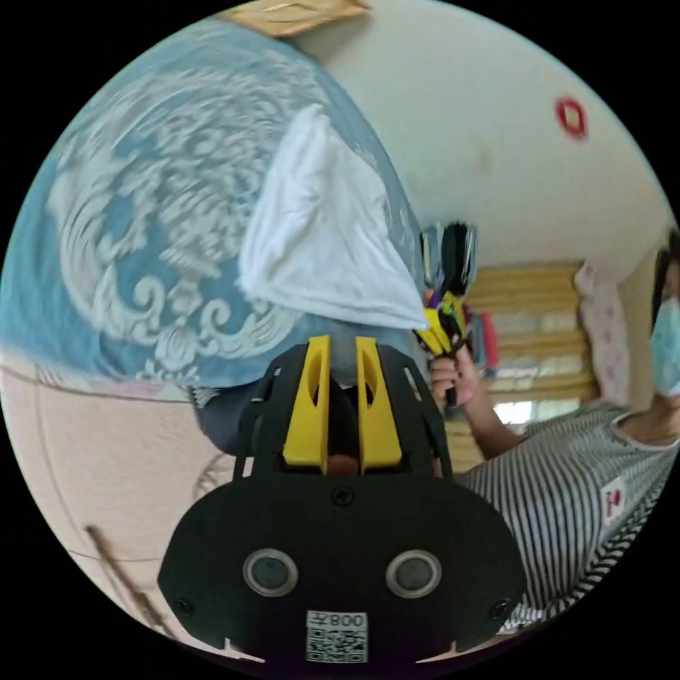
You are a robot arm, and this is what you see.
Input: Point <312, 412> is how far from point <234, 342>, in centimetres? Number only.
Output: 10.0
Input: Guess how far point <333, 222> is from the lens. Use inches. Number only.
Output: 10.1
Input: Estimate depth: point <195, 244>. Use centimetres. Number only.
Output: 10.8
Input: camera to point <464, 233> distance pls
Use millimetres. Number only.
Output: 976
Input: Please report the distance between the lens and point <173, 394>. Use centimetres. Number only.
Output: 47.6
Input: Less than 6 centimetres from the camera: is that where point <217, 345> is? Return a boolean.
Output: false
